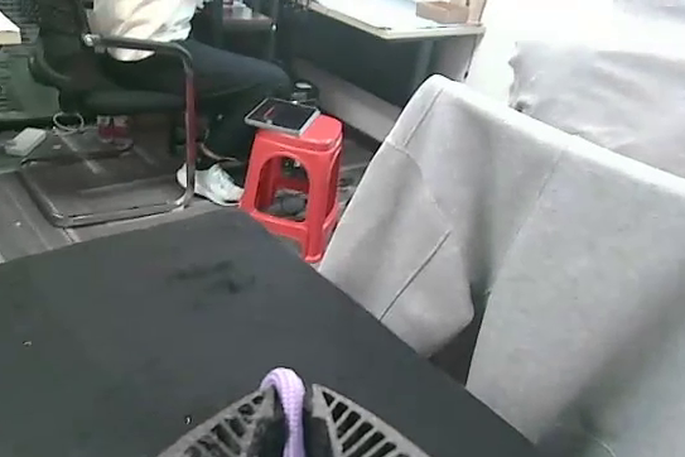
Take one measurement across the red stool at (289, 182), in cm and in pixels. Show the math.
Real span ≈ 31.8 cm
Edge pixels: (248, 174), (338, 193)
Span in the image = √((338 − 248)² + (193 − 174)²) = 92 px
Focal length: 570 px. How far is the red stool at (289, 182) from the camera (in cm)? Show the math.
Depth = focal length × real span / span in the image = 570 × 31.8 / 92 = 197.0 cm
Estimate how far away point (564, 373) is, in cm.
65.7
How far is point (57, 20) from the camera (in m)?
1.761
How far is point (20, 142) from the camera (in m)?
2.365
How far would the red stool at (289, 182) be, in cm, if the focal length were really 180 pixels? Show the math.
Depth = focal length × real span / span in the image = 180 × 31.8 / 92 = 62.2 cm
